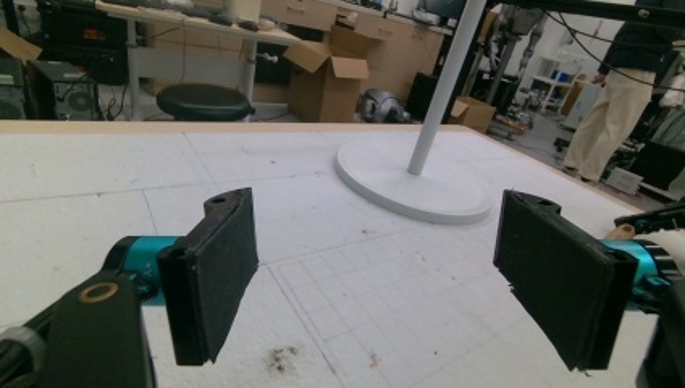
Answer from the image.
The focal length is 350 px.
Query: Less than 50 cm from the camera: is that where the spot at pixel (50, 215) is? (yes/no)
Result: Yes.
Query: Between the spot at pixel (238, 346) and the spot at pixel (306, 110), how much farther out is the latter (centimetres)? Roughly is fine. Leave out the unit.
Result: 237
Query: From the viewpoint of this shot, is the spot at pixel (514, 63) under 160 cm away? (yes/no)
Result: No.
